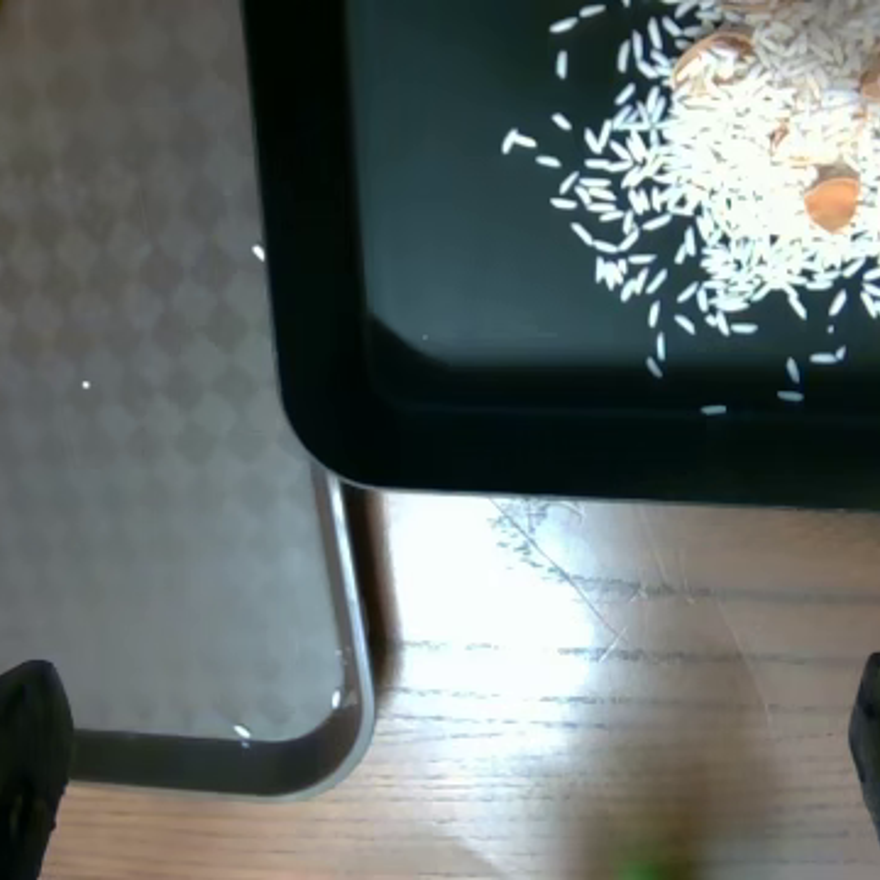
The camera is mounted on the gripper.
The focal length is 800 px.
The black tray located at <470, 387>: how far in front of the fingers, along the direction the hand points? In cm, please. Reply in plain English.
Answer:
13.9 centimeters ahead.
Relative to my fingertips, how far to the side is the black tray located at <470, 387>? In cm, please. Reply in plain English.
Answer:
0.6 centimeters to the right, approximately.
